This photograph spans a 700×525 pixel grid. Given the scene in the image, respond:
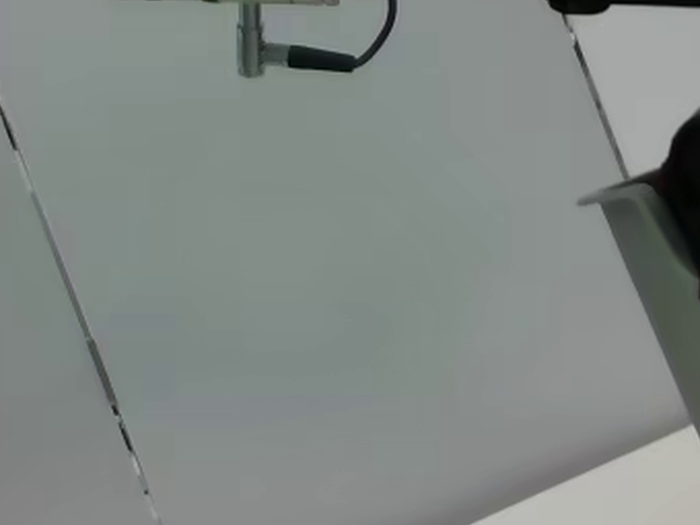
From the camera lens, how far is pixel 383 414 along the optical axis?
0.822m

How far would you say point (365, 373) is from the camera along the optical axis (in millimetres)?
819

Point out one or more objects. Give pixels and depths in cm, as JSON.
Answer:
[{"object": "grey panelled wall", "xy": [303, 357], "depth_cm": 80.4}]

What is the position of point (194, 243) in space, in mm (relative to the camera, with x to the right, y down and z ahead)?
(-98, -12, 783)

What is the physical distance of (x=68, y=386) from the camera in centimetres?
74.7

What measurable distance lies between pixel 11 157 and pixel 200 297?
0.146 metres

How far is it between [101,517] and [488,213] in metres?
0.328

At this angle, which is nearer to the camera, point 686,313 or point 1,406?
point 686,313

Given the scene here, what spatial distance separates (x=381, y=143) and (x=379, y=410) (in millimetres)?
178

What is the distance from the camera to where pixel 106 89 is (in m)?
0.770

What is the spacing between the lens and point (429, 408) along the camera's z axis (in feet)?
2.738

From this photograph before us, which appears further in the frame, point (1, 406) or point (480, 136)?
point (480, 136)

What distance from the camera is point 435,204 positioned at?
0.847 metres

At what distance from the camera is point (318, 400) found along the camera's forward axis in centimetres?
80.6

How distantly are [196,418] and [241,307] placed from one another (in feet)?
0.248

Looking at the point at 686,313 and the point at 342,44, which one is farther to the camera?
the point at 342,44

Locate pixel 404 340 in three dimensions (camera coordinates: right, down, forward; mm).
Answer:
(36, 52, 831)

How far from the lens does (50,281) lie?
748mm
